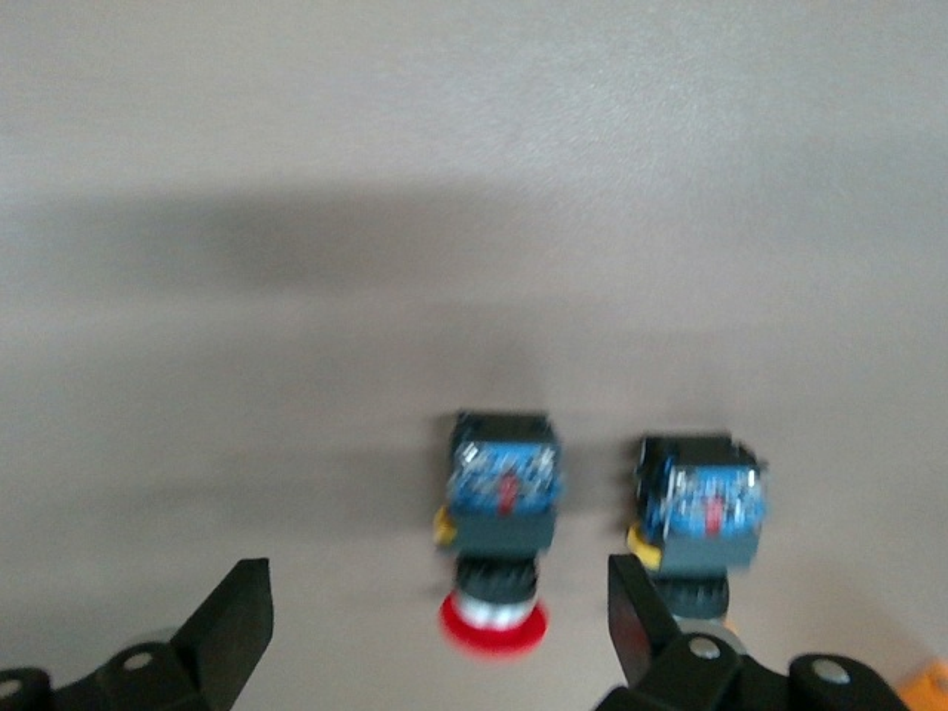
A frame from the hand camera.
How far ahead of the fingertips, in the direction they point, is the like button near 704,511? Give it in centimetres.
2.0 centimetres
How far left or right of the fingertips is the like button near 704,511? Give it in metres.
right: 0.084 metres
